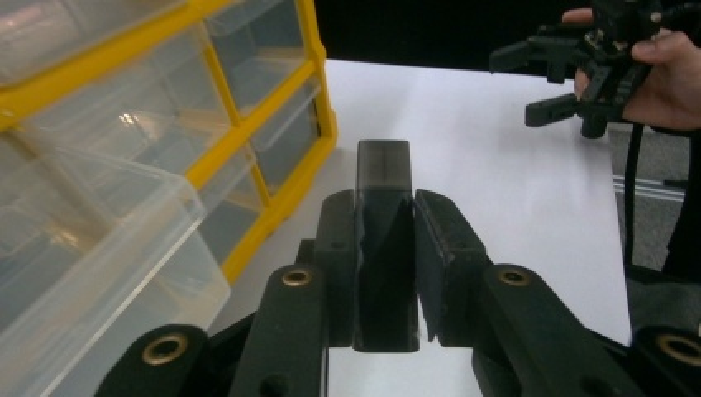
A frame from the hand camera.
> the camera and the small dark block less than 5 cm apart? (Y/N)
N
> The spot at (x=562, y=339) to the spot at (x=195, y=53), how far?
roughly 24 cm
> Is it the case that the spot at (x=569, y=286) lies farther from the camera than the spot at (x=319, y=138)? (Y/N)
N
